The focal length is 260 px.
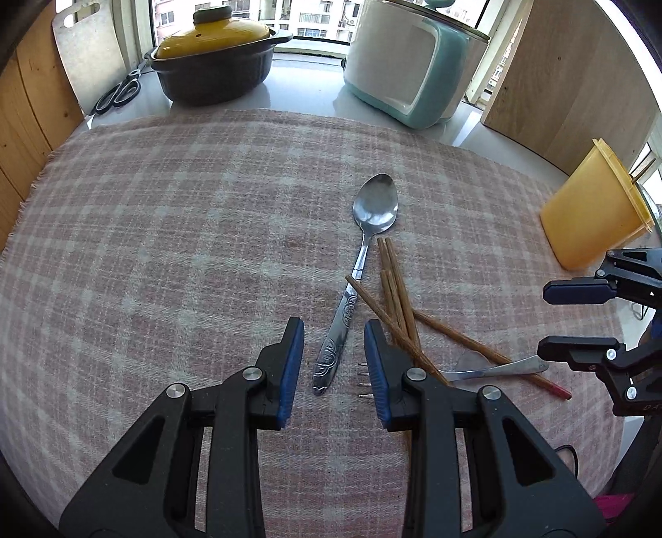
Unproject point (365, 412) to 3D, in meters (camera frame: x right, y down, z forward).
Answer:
(0.020, 0.088, 0.130)

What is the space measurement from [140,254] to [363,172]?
19.3cm

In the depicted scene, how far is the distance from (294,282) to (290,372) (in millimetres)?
81

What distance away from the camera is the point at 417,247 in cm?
18.7

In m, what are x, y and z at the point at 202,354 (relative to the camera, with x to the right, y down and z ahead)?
(-0.076, 0.055, 0.129)

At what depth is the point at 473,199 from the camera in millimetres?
227

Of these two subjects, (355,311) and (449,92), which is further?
(449,92)

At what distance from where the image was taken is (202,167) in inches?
7.45

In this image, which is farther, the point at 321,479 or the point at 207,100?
the point at 207,100

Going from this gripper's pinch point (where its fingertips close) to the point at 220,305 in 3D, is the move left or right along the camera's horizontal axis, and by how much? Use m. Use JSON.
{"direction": "left", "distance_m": 0.068}

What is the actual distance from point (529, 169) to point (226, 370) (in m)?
0.477

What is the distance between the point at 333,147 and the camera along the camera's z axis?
0.223m

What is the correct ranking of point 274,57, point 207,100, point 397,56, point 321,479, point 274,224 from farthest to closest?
point 274,57 → point 207,100 → point 397,56 → point 274,224 → point 321,479

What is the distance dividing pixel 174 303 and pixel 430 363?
0.163 m

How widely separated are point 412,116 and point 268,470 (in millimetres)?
321

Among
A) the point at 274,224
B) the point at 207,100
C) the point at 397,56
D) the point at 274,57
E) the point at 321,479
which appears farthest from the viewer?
the point at 274,57

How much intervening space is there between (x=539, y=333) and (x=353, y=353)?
181 millimetres

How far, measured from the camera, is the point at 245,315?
0.145m

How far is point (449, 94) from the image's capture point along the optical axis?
0.189 meters

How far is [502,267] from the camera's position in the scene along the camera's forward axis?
0.194 m

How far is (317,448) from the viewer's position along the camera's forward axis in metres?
0.116

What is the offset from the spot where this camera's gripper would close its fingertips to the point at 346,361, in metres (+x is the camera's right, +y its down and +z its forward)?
(0.009, 0.024, 0.012)

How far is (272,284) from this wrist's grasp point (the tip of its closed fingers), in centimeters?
4.9

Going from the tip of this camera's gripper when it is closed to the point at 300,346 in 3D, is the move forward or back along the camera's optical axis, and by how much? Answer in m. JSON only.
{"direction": "back", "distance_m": 0.026}

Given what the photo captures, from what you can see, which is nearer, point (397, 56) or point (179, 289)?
point (179, 289)

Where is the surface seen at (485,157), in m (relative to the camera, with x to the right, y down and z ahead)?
(0.202, -0.137, 0.274)

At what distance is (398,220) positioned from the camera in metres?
0.196
